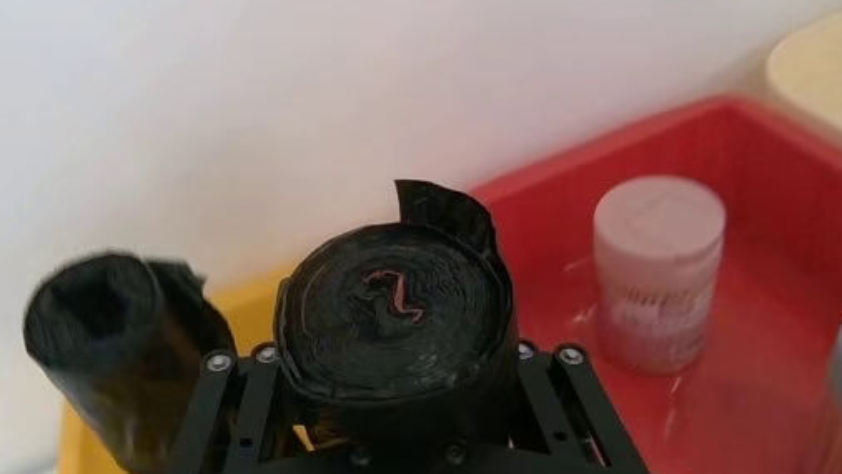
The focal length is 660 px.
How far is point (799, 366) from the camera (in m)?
0.305
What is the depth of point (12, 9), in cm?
22.3
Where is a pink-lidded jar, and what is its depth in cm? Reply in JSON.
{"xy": [659, 223], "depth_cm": 27.6}
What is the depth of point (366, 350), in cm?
14.1
